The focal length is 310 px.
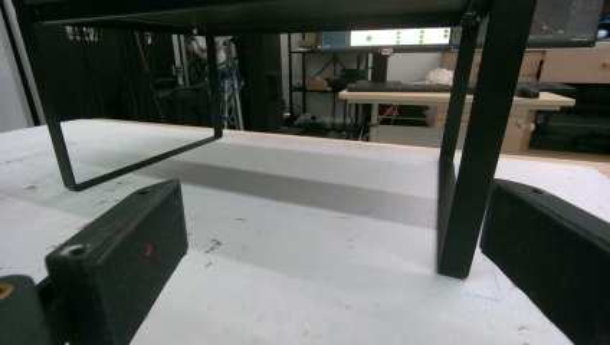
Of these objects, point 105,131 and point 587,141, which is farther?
point 587,141

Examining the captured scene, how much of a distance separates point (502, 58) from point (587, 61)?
7.397ft

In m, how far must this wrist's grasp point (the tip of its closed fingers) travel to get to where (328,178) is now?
0.185

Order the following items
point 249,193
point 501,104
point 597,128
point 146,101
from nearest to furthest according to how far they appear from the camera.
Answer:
point 501,104
point 249,193
point 146,101
point 597,128

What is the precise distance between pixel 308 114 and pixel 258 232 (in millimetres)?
3095

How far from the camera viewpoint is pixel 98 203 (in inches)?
9.87

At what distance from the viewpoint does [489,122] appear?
0.137m

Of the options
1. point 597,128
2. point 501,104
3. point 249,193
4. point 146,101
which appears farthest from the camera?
point 597,128

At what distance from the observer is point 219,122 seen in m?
0.446

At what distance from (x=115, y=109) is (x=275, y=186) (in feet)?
5.796

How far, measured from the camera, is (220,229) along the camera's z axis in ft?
0.699

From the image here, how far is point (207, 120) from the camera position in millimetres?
1895

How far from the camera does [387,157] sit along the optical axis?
35.7 centimetres

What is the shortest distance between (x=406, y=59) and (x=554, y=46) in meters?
1.708

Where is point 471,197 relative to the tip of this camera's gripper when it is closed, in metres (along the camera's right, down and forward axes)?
(0.072, 0.006, 0.038)

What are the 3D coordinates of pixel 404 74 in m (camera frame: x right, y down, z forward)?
(0.936, -0.914, 2.909)

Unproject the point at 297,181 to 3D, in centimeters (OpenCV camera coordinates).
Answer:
(-0.7, 0.9, 29.0)

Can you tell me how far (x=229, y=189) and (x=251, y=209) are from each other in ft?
0.155

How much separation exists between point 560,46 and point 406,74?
1.703m

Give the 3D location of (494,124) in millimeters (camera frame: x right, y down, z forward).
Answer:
(83, -21, 137)

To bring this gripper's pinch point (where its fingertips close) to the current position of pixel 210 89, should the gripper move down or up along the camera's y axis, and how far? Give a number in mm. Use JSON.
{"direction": "up", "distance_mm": 118}

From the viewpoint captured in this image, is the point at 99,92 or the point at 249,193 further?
the point at 99,92

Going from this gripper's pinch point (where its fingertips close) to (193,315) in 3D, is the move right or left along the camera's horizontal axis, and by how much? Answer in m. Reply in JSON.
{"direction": "left", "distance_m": 0.060}

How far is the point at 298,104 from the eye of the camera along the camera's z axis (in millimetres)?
3226

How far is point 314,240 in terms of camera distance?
199 mm

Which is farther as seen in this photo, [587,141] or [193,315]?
[587,141]

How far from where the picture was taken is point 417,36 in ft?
4.501
